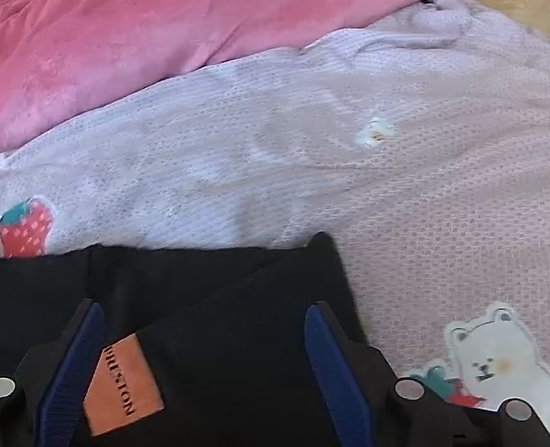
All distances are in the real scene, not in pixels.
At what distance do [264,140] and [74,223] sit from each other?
0.153 meters

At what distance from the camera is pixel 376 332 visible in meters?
0.196

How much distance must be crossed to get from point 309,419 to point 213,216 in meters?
0.138

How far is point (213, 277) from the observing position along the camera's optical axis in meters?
0.226

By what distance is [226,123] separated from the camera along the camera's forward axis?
12.01 inches

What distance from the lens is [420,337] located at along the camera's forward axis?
0.622 feet

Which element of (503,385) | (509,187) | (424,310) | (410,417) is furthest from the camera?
(509,187)

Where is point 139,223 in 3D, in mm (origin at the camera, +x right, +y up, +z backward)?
(-91, 0, -259)

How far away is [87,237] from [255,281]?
127 millimetres

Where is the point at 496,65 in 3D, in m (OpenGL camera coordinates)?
(0.209, 0.138, -0.306)

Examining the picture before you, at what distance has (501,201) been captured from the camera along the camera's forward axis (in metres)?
0.225

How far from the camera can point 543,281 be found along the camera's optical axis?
0.620ft

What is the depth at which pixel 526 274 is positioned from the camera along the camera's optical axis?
194mm

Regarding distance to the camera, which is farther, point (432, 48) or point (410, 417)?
point (432, 48)

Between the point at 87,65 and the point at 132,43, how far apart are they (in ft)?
0.151

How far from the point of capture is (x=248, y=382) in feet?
0.597

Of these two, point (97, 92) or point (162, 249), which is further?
point (97, 92)

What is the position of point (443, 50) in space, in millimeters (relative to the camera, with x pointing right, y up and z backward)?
(164, 157, -328)

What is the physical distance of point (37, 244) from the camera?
0.860 ft

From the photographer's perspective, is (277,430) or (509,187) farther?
(509,187)

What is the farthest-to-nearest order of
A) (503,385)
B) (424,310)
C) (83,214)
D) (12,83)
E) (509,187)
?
(12,83) > (83,214) > (509,187) > (424,310) > (503,385)

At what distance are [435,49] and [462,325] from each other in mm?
261

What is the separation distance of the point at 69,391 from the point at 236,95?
291 mm
